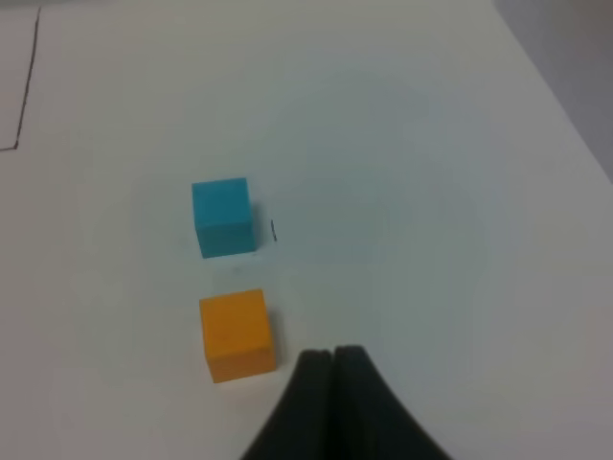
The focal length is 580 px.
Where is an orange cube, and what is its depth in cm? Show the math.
Location: (239, 350)
Endpoints: (228, 294), (244, 377)
Span in pixels = √((244 - 228)² + (377 - 294)²) = 85 px
Physical span ≈ 5.4 cm
Depth = focal length · physical span / span in pixels = 580 · 5.4 / 85 = 36.8 cm
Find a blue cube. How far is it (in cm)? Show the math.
Location: (222, 206)
Endpoints: (218, 180), (227, 254)
Span in pixels = √((227 - 218)² + (254 - 180)²) = 75 px
Physical span ≈ 5.5 cm
Depth = focal length · physical span / span in pixels = 580 · 5.5 / 75 = 42.5 cm
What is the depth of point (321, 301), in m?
0.409
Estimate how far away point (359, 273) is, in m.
0.423
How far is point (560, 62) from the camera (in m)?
0.561
